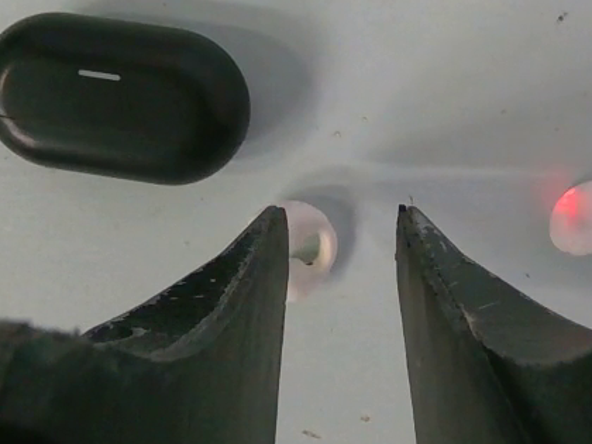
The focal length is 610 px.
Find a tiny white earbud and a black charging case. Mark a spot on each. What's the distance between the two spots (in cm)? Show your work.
Tiny white earbud: pixel (310, 230), depth ≈ 16.9 cm
Black charging case: pixel (116, 97), depth ≈ 14.3 cm
Difference across the image ≈ 5.6 cm
Depth difference = 16.9 - 14.3 = 2.6 cm
Distance = sqrt(difference across the image^2 + depth difference^2) = sqrt(5.6^2 + 2.6^2) = 6.2 cm
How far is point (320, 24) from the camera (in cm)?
16.0
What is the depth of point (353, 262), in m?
0.17
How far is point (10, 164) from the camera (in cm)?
17.1
